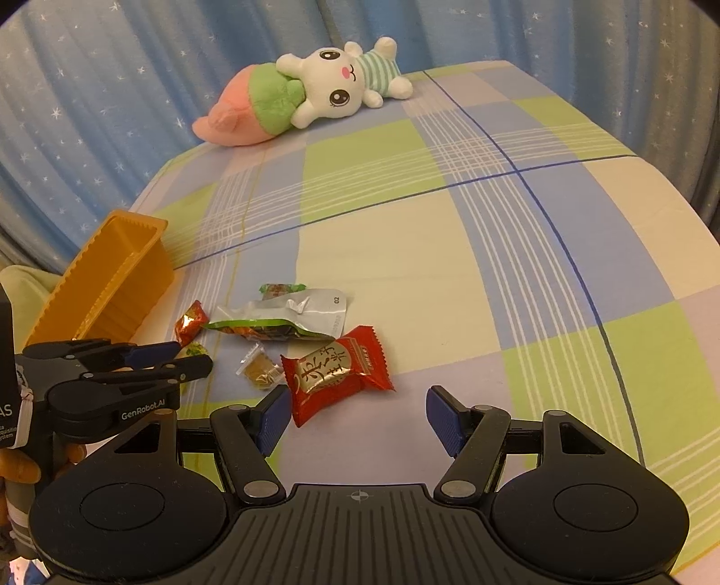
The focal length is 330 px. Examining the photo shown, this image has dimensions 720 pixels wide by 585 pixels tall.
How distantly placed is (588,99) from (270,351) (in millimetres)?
915

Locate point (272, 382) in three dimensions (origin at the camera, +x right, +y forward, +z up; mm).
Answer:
(-60, 227, -49)

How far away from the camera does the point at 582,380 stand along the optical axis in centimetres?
16.7

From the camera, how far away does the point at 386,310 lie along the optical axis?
24.0 cm

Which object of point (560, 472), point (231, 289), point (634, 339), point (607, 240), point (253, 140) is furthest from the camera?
point (253, 140)

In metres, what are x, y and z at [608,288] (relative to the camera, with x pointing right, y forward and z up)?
(0.177, 0.191, 0.017)

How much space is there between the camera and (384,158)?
0.354 metres

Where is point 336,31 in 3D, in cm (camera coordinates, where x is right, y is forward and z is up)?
(-4.4, 49.1, 55.3)

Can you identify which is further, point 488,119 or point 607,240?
point 488,119

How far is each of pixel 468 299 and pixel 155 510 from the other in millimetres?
216

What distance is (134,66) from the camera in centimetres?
47.8

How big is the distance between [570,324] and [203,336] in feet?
0.966

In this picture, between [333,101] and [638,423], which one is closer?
[638,423]

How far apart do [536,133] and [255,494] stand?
0.412 meters

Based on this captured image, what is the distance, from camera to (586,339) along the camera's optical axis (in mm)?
179

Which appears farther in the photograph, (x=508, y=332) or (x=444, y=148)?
(x=444, y=148)

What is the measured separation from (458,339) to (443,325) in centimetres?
1.5

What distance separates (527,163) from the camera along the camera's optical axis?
0.932 ft

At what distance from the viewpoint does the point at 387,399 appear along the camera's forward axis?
202 mm

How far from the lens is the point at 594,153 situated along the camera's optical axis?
26.5cm

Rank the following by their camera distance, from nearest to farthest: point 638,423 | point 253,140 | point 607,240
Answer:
1. point 638,423
2. point 607,240
3. point 253,140

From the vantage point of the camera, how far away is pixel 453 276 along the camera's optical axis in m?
0.238

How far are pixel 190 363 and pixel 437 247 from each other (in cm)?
20.8
